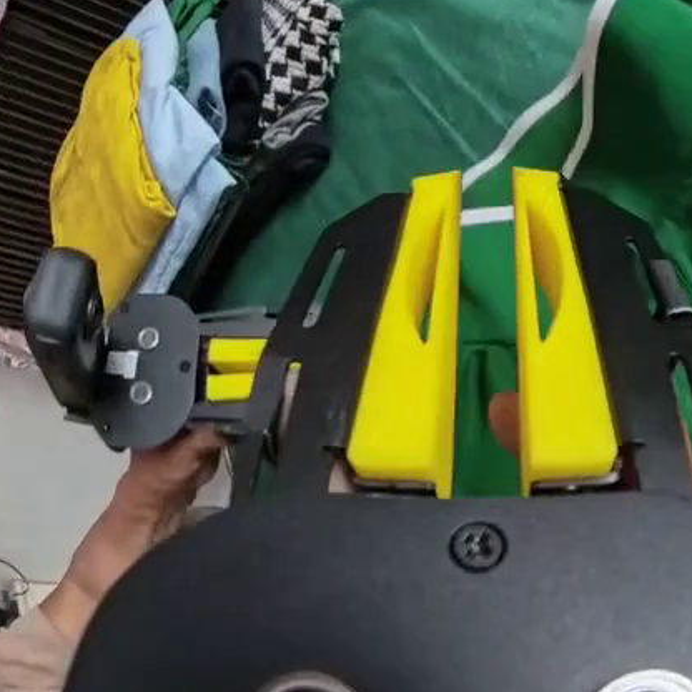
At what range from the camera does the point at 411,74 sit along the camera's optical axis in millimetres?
384

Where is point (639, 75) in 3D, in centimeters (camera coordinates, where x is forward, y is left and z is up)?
(16.4, -13.7, 12.4)

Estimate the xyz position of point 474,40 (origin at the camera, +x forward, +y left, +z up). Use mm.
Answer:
(322, -98, 252)

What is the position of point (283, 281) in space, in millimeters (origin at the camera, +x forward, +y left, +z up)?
(540, 71, 69)

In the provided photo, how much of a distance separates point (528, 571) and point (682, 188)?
21.0cm

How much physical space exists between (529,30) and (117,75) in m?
0.498

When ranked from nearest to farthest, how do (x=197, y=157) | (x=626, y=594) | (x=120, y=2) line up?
1. (x=626, y=594)
2. (x=197, y=157)
3. (x=120, y=2)

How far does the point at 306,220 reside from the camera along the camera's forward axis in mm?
512

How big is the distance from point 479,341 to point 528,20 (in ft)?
0.821

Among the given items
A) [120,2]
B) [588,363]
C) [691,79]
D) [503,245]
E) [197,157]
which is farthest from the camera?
[120,2]

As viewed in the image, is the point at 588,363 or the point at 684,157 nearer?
the point at 588,363

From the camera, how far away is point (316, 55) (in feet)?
1.425

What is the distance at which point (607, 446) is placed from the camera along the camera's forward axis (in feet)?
0.201

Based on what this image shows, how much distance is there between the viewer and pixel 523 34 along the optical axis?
0.922ft

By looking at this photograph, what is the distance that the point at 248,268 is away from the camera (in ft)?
2.026

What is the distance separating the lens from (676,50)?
144 millimetres

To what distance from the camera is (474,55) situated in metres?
0.321

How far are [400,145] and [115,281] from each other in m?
0.368

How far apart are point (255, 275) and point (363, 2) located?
1.197 feet

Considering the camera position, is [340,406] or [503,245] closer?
[340,406]

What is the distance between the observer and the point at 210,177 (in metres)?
0.451

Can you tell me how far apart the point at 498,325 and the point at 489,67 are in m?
0.211

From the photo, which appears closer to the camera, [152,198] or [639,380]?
[639,380]
